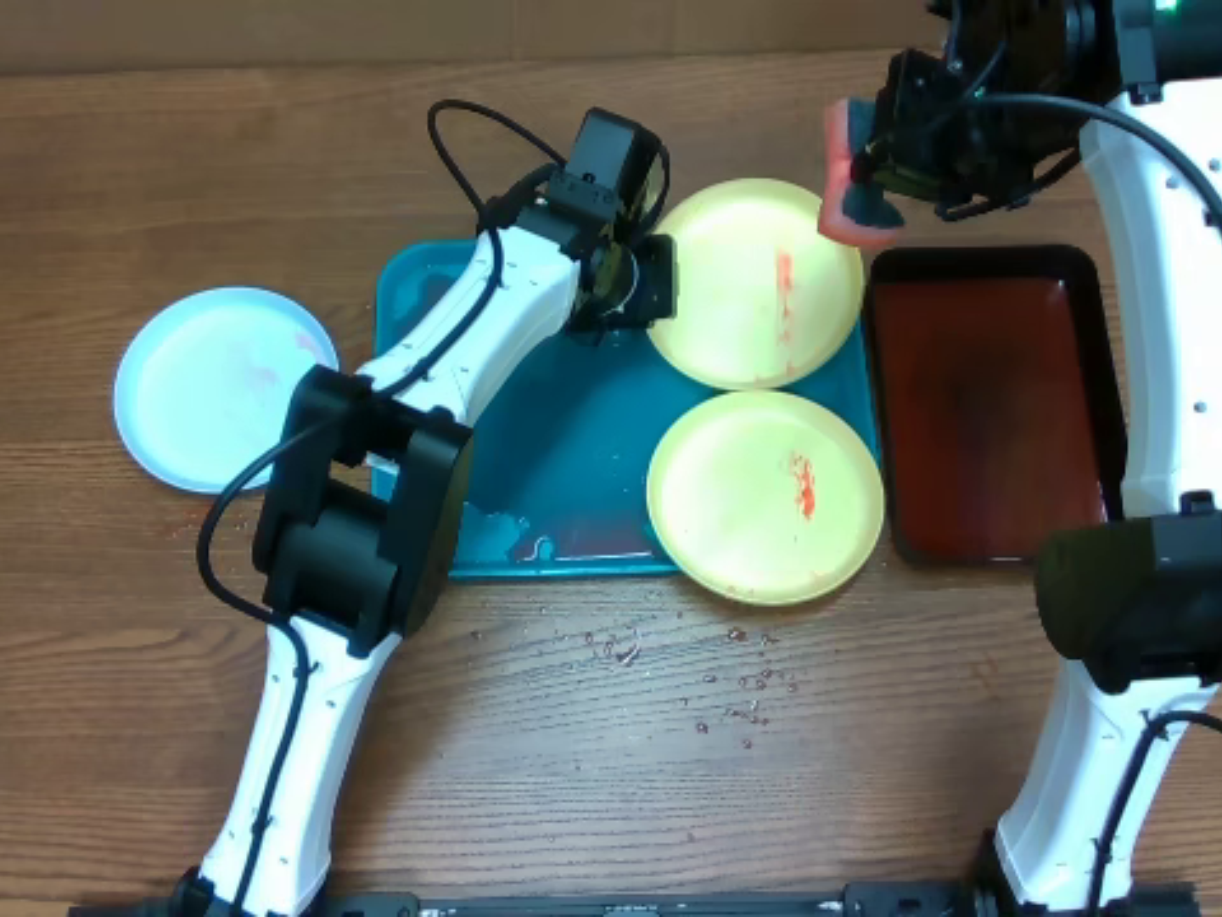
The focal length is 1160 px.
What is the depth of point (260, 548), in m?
0.600
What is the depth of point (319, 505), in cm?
58.4
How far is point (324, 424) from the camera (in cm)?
57.2
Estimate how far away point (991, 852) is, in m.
0.706
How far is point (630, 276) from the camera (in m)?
0.860
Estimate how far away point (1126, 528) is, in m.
0.479
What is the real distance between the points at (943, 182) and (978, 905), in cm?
42.6
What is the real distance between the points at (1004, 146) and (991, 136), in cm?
0.9
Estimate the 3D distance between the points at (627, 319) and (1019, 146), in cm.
34.3
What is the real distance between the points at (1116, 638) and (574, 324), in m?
0.491
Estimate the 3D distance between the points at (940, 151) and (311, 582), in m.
0.415
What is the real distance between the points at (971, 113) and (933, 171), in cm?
4.0
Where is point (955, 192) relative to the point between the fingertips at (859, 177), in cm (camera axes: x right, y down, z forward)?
3.2, 3.0, -8.7
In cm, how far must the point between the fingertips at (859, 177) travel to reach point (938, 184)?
9.9
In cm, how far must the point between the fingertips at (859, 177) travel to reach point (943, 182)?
10.1
